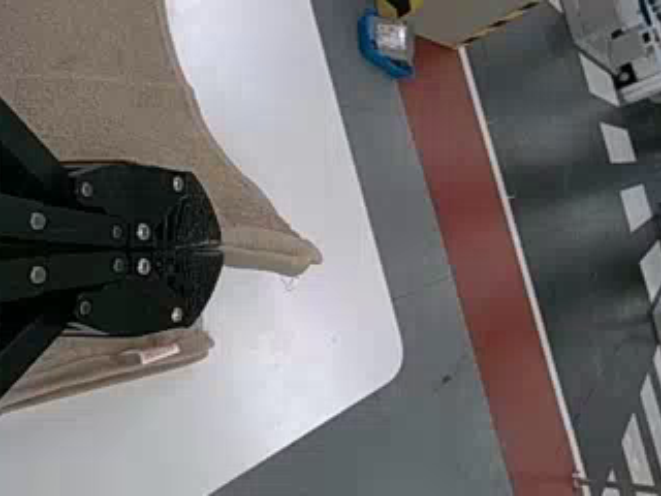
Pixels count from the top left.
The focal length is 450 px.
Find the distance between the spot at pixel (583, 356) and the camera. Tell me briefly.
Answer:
I'd estimate 3.30 meters.
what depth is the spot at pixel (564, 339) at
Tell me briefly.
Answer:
Maybe 3.10 meters.
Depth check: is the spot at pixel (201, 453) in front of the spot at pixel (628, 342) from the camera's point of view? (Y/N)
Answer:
Y
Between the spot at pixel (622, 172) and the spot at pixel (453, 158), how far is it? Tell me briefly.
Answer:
The distance is about 4.79 meters.
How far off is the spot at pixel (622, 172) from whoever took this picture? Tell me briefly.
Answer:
It's 5.86 meters away.
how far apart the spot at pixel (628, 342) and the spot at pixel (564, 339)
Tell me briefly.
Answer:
Roughly 1.77 meters.
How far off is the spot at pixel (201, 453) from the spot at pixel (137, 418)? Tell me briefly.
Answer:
Close to 0.06 meters.
